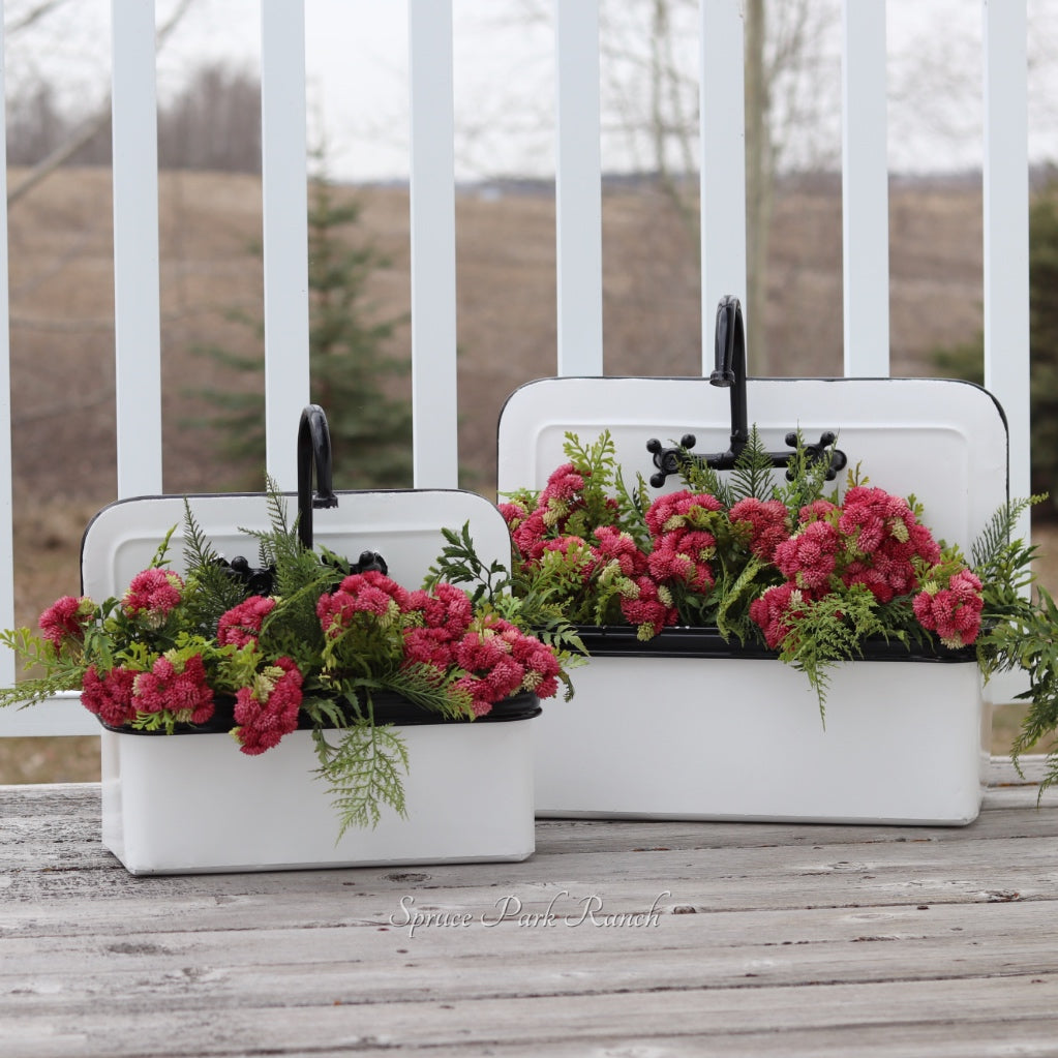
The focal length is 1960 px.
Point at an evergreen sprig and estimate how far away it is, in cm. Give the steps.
Position in the image: (833, 636)
Edge pixels: (794, 668), (876, 599)
Apparent span = sqrt((876 - 794)**2 + (668 - 599)**2) = 107 px
Real span ~ 7.9 cm
Depth = focal length * real span / apparent span = 1960 * 7.9 / 107 = 144.7 cm
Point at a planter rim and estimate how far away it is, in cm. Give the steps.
Position in the image: (382, 717)
Edge pixels: (102, 726), (541, 706)
Apparent span = sqrt((541 - 102)**2 + (726 - 706)**2) = 439 px
Real span ~ 31.0 cm
Depth = focal length * real span / apparent span = 1960 * 31.0 / 439 = 138.4 cm
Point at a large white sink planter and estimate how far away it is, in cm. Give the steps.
Position in the image: (756, 699)
Edge pixels: (735, 818), (812, 382)
Apparent span = sqrt((812 - 735)**2 + (818 - 382)**2) = 443 px
Real span ~ 34.2 cm
Depth = focal length * real span / apparent span = 1960 * 34.2 / 443 = 151.3 cm
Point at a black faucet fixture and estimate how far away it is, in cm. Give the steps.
Position in the image: (739, 419)
Edge pixels: (721, 298), (788, 476)
Apparent span = sqrt((788 - 721)**2 + (476 - 298)**2) = 190 px
Real span ~ 15.3 cm
Depth = focal length * real span / apparent span = 1960 * 15.3 / 190 = 157.8 cm
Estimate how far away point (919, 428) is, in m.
1.565
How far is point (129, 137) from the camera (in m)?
1.693
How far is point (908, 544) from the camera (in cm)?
147.2
